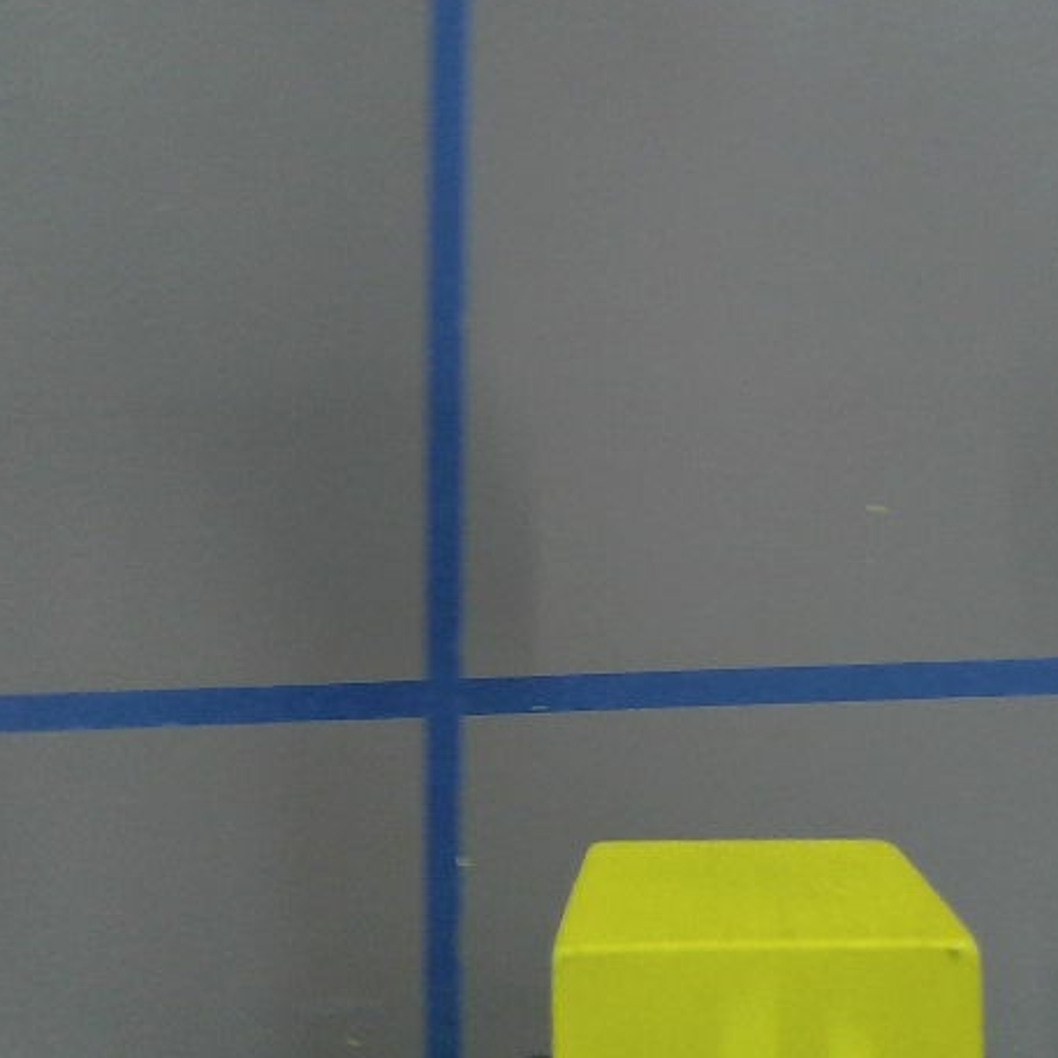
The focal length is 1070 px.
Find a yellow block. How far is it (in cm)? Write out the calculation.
Pixel: (714, 959)
Edge pixels: (554, 960), (978, 960)
Size in the image = 978 - 554 = 424 px
Real size: about 5.5 cm
Distance = focal length * real size / size in the image = 1070 * 5.5 / 424 = 13.9 cm
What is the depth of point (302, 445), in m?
0.28
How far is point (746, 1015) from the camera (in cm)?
13.7
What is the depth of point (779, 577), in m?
0.29
